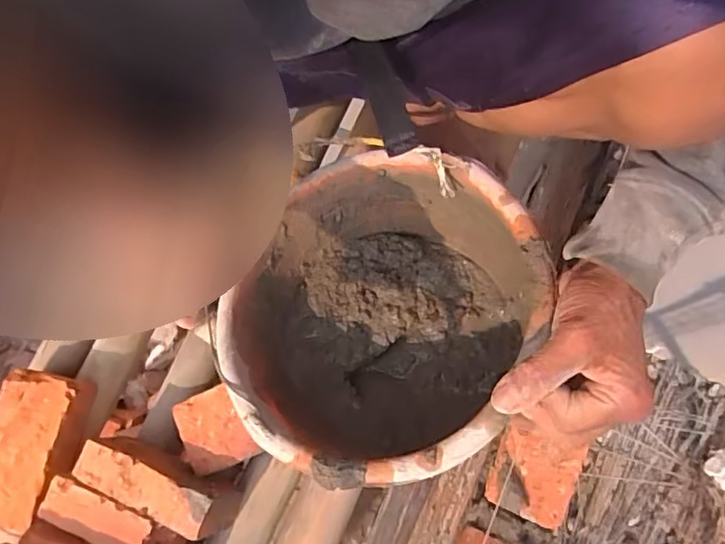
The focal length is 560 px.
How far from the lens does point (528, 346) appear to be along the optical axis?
1.241 ft

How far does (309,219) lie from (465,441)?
0.834 ft

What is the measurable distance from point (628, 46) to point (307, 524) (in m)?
0.531

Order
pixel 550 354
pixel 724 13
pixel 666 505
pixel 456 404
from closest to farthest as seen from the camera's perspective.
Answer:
1. pixel 724 13
2. pixel 550 354
3. pixel 456 404
4. pixel 666 505

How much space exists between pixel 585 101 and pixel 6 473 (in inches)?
24.80

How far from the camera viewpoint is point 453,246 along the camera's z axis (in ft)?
1.768

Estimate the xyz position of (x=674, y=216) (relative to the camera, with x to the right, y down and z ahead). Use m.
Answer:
(0.198, -0.035, 0.354)

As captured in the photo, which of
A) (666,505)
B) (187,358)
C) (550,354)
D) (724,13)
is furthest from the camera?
(666,505)

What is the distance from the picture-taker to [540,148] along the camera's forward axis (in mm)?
1340

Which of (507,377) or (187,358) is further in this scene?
(187,358)

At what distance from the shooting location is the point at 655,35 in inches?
9.64

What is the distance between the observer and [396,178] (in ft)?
1.640

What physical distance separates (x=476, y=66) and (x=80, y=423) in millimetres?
555

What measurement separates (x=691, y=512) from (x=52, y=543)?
236.0 cm

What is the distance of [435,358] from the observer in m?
0.517

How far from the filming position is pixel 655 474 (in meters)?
2.203

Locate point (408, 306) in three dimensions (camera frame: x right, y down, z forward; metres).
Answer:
(0.044, 0.033, 0.532)

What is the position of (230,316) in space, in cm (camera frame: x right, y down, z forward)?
(-11.3, 3.9, 47.9)

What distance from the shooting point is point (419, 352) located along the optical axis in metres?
0.522

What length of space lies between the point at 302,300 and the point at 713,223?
0.344 metres

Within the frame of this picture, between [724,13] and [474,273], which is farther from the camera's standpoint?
[474,273]

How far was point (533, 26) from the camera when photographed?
28.5cm

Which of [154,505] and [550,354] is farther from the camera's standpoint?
[154,505]
